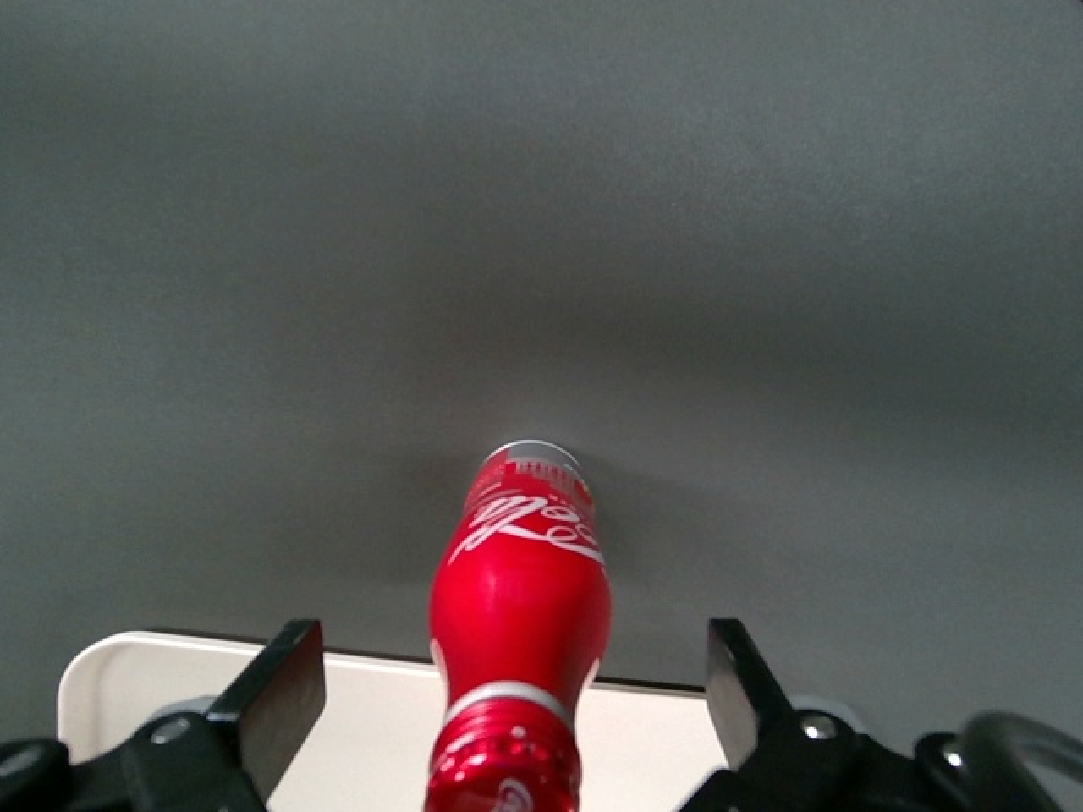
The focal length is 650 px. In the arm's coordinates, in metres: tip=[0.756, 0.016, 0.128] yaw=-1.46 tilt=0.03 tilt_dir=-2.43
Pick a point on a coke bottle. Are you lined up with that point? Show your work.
Coke bottle: pixel (518, 592)
Going straight down, the gripper lands at: (508, 630)
Error right in the picture ≈ 0.003 m
Error up in the picture ≈ 0.011 m
Picture right, in the arm's axes = (cos(yaw), sin(yaw)) = (cos(-1.46), sin(-1.46)) = (0.111, -0.994)
Picture up, in the arm's axes = (-sin(yaw), cos(yaw)) = (0.994, 0.111)
Move = error right * picture right + error up * picture up = 0.003 * (0.111, -0.994) + 0.011 * (0.994, 0.111) = (0.011, -0.002) m
Goal = tip + move = (0.756, 0.016) + (0.011, -0.002) = (0.767, 0.014) m
Length of the move = sqrt(0.011^2 + (-0.002)^2) = 0.011 m
Lined up (within 0.02 m)? 0.011 < 0.02, so yes
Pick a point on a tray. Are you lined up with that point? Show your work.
Tray: pixel (374, 718)
Going straight down, the gripper lands at: (508, 630)
Error right in the picture ≈ -0.070 m
Error up in the picture ≈ -0.109 m
Picture right, in the arm's axes = (cos(yaw), sin(yaw)) = (cos(-1.46), sin(-1.46)) = (0.111, -0.994)
Picture up, in the arm's axes = (-sin(yaw), cos(yaw)) = (0.994, 0.111)
Move = error right * picture right + error up * picture up = -0.070 * (0.111, -0.994) + (-0.109) * (0.994, 0.111) = (-0.116, 0.057) m
Goal = tip + move = (0.756, 0.016) + (-0.116, 0.057) = (0.640, 0.073) m
Length of the move = sqrt((-0.116)^2 + 0.057^2) = 0.129 m
Lined up (within 0.02 m)? 0.129 >= 0.02, so no
